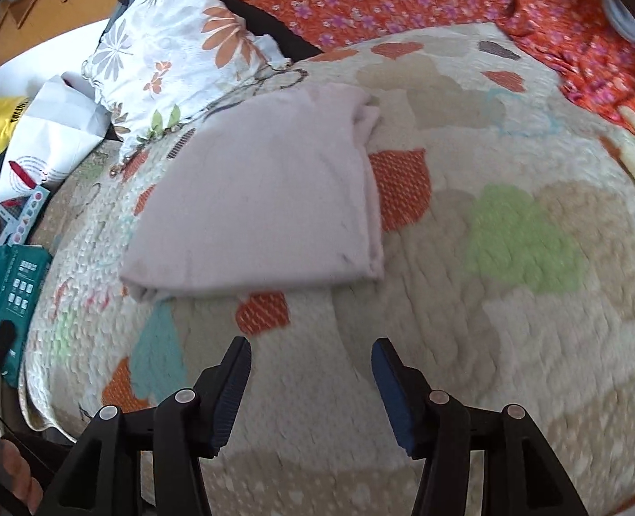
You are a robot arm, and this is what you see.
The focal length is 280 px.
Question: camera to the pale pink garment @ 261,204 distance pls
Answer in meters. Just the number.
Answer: 0.181

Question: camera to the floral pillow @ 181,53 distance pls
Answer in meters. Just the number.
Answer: 0.362

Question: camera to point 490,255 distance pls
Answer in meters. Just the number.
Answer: 0.142

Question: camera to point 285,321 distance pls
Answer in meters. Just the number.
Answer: 0.165

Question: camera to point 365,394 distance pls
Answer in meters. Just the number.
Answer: 0.126

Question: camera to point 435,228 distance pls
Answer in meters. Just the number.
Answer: 0.165

